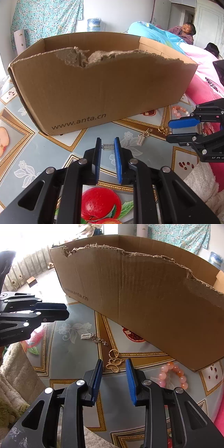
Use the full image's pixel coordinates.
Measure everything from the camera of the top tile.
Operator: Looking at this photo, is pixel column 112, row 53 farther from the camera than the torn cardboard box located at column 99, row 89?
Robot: No.
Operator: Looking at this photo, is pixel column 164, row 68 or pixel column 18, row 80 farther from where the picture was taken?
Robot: Pixel column 164, row 68.
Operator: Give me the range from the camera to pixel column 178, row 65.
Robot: 5.2 inches.
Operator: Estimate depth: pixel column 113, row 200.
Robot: 3.7 inches.
